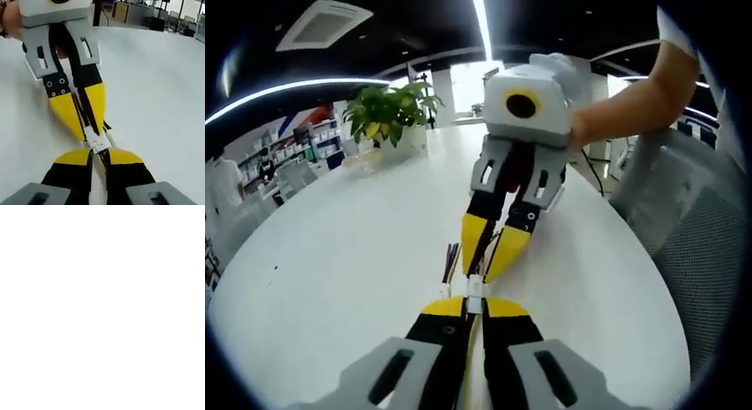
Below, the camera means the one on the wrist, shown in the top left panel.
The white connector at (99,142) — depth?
0.137 m

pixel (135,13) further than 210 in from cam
nope

